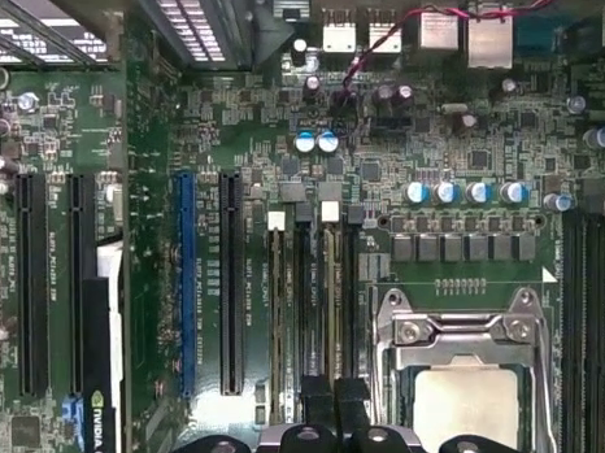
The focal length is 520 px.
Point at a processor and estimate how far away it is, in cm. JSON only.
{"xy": [466, 401], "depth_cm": 21.0}
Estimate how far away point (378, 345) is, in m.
0.213
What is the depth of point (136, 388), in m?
0.147
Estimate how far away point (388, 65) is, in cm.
21.0
